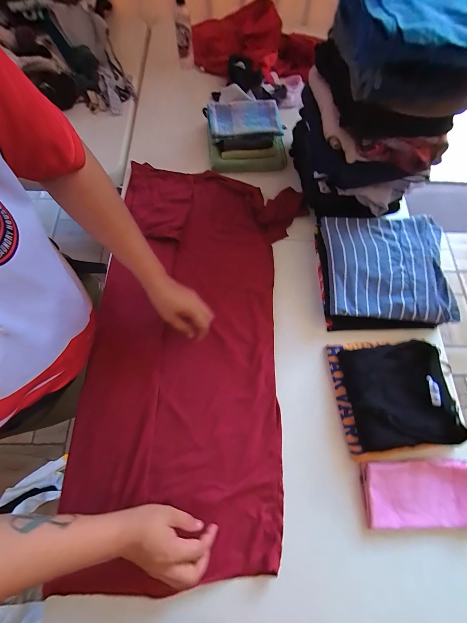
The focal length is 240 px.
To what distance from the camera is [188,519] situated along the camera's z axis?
1.189 ft

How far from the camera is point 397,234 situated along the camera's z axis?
0.525m

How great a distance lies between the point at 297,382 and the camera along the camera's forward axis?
1.712 feet

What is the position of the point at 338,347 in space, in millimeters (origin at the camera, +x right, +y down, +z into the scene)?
(214, 73, 483)

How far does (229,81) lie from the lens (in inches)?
28.51

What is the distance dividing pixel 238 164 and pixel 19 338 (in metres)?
0.624

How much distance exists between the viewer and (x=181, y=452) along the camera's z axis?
432 millimetres

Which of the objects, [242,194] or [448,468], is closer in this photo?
[448,468]

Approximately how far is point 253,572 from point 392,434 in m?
0.318

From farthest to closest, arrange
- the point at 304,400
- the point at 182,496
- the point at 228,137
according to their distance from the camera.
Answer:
the point at 228,137
the point at 304,400
the point at 182,496

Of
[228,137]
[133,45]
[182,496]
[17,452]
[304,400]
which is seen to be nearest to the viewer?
[182,496]

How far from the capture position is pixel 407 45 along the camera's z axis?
1.018 feet

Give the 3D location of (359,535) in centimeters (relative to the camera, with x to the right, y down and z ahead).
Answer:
(22.1, 39.1, 41.3)

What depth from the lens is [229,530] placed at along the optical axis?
394 millimetres

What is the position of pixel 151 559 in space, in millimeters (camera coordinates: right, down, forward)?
(-109, 328, 313)

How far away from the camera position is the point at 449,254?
145.8 cm

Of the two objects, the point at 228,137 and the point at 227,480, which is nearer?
the point at 227,480

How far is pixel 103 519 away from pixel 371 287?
59.3 centimetres

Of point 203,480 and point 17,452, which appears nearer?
point 203,480

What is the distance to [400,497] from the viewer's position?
1.354 ft

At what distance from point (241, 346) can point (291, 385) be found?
0.479 ft

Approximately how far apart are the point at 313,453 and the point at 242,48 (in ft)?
3.610

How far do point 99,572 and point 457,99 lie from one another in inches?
37.03
